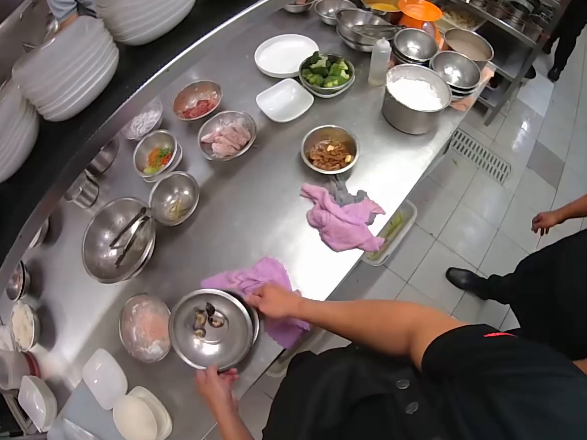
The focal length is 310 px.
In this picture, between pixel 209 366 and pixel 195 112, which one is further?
pixel 195 112

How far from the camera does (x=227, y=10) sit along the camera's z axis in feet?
1.442

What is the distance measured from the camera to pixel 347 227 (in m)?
0.746

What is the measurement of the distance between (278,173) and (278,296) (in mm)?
390

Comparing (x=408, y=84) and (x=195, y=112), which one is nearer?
(x=408, y=84)

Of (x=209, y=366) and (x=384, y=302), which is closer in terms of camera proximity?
(x=384, y=302)

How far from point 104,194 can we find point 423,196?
1.678 m

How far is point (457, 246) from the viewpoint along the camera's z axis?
5.417ft

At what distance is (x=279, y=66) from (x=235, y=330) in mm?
838

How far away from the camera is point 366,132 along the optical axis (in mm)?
907

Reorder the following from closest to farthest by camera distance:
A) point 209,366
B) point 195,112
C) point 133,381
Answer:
point 209,366 → point 133,381 → point 195,112

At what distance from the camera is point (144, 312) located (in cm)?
73.4

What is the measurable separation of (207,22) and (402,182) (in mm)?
652

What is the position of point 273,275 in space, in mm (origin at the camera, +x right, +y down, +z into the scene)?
(-51, 136, 761)

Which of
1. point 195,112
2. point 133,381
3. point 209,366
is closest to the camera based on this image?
point 209,366

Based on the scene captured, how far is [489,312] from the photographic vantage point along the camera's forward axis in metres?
1.449

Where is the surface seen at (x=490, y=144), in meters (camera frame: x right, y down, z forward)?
(1.428, -0.554, 1.894)

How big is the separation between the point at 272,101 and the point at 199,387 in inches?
31.36

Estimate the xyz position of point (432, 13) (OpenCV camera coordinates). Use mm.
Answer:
(509, -806, 921)

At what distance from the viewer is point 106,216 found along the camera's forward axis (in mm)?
776

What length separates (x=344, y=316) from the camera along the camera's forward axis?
0.502m

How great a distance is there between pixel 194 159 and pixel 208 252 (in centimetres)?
31.6

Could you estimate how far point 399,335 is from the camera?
428mm
